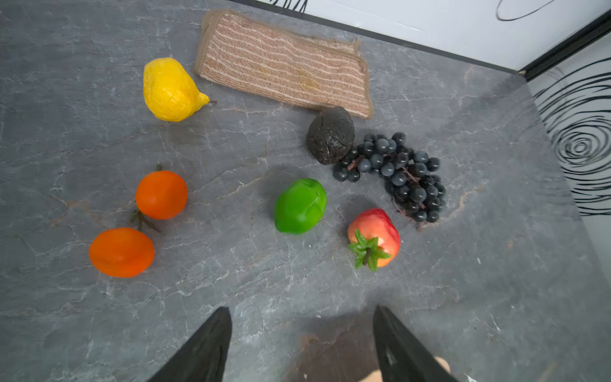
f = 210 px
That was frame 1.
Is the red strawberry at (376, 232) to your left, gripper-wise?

no

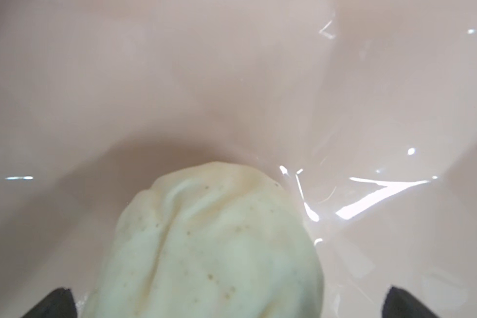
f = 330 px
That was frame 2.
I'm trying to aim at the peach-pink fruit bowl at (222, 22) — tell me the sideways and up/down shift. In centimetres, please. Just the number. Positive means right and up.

-0.1, +6.7

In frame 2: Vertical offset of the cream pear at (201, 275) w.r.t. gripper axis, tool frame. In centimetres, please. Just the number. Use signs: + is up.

+2.6

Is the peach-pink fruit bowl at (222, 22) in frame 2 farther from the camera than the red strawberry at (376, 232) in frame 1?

no

